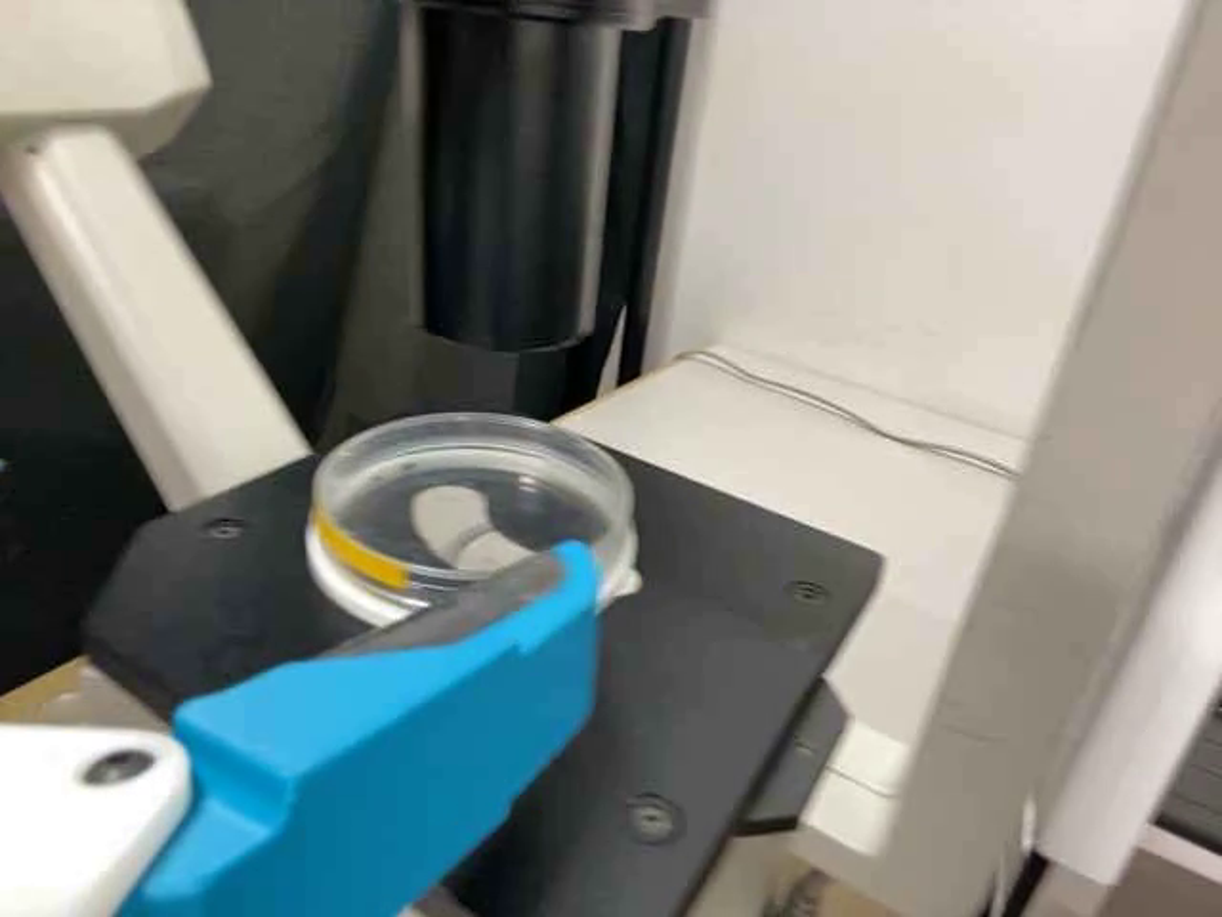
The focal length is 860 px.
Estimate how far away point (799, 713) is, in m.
0.23
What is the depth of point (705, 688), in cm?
22.7
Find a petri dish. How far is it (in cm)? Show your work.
Pixel: (434, 501)
Endpoints: (308, 528), (632, 501)
Size in the image = sqrt((632 - 308)^2 + (528 - 501)^2) = 325 px
Real size ≈ 9.4 cm
Depth = focal length * real size / size in the image = 860 * 9.4 / 325 = 24.9 cm
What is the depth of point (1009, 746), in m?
0.17
